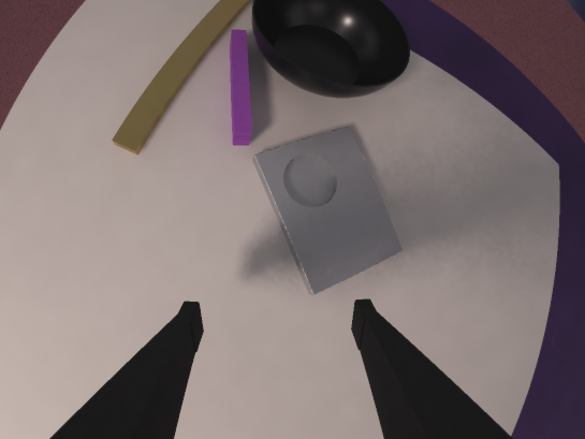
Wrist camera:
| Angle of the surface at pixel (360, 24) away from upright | 33° |
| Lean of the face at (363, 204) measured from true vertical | 90° |
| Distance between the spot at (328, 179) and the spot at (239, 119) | 6.5 cm |
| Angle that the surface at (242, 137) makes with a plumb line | 1° |
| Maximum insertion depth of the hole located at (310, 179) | 0.6 cm |
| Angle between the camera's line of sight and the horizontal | 74° |
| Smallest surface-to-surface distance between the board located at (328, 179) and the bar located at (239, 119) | 1.0 cm |
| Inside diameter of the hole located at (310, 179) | 3.3 cm |
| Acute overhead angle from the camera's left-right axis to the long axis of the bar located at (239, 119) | 85° |
